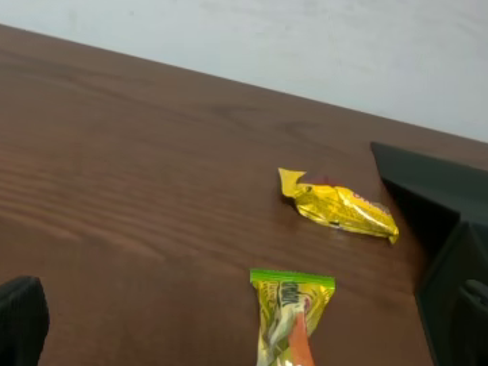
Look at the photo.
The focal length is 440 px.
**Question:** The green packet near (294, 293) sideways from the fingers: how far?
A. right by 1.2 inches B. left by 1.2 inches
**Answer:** A. right by 1.2 inches

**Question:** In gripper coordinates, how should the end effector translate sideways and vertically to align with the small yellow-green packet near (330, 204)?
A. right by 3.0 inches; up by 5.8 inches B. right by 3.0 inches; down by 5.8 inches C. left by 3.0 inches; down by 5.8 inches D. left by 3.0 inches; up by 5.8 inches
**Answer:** B. right by 3.0 inches; down by 5.8 inches

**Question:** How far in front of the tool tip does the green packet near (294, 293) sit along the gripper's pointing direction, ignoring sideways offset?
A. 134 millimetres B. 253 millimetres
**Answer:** A. 134 millimetres

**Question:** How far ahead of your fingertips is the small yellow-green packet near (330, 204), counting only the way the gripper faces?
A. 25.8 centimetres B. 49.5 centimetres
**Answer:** A. 25.8 centimetres

